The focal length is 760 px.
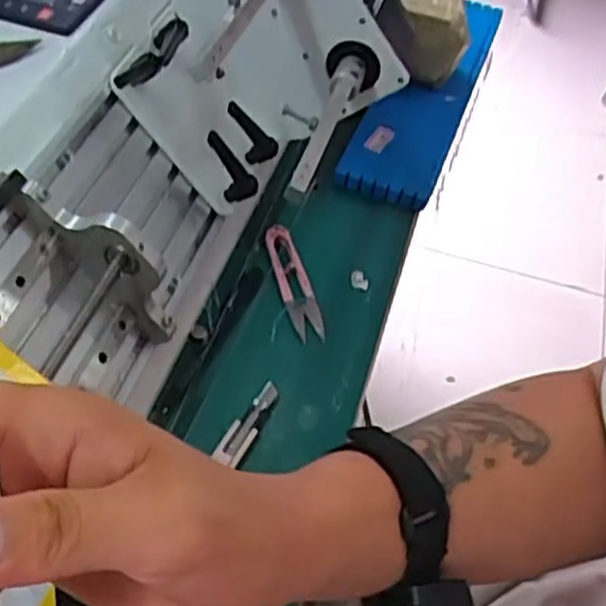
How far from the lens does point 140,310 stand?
1.389 ft

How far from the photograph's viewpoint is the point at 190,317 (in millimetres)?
508

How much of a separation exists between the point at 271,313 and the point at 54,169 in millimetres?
175

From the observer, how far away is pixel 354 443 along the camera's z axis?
0.333 metres

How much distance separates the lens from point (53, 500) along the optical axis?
21.1 cm

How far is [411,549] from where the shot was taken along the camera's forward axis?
31.7 cm

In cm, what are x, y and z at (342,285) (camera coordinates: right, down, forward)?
(2.8, -1.2, 55.8)

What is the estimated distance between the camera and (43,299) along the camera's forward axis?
0.390 meters

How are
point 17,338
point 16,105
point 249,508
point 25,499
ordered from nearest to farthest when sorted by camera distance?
point 25,499
point 249,508
point 17,338
point 16,105

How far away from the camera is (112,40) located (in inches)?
19.01

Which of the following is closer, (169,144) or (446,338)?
(169,144)

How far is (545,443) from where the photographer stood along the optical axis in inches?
14.88

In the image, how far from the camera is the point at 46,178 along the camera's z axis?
0.429 meters

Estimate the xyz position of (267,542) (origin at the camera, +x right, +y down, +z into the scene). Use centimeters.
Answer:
(-1.2, 7.7, 23.8)

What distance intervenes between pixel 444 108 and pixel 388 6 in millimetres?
178

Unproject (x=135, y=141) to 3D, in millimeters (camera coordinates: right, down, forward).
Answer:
(-108, -103, 483)

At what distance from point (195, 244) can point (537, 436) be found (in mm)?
247

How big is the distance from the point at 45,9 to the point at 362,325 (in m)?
0.301

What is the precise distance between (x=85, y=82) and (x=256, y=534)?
33.0 cm

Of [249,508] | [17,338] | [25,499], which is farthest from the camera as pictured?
[17,338]

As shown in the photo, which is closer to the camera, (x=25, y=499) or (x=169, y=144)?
(x=25, y=499)

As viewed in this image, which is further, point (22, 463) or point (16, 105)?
point (16, 105)

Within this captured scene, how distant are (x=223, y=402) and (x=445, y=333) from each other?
127.9cm
